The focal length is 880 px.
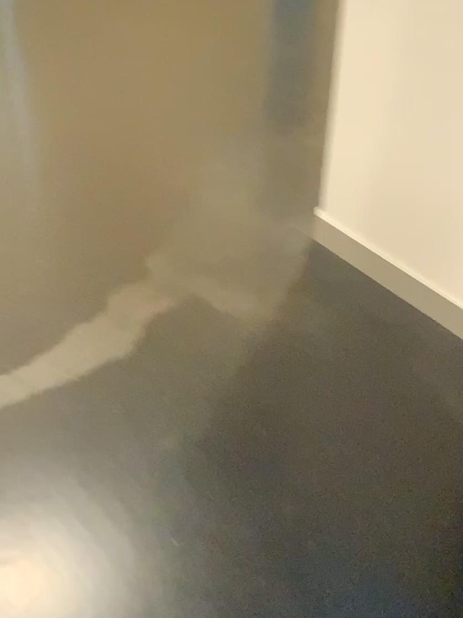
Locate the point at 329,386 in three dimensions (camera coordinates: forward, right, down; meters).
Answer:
(1.98, 0.22, 0.17)

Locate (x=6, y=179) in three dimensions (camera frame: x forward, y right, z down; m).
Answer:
(2.70, -0.69, -0.40)

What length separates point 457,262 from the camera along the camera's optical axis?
81.0 inches

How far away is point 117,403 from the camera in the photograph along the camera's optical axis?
6.29ft

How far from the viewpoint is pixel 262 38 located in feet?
12.1

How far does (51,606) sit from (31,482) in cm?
29

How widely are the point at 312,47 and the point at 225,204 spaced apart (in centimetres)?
125

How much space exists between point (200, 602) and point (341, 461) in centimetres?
43

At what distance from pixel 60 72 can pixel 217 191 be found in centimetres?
110

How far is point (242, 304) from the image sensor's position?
7.27ft

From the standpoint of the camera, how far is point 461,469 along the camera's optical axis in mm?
1784

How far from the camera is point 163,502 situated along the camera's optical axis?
1696mm

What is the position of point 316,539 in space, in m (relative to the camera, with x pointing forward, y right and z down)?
(1.64, 0.16, 0.43)

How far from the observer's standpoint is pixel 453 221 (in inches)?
79.7

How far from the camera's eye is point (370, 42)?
2.03 metres

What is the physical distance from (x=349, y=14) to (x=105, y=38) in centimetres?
187

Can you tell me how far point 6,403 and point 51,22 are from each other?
241cm

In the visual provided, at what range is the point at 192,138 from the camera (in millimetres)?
2952
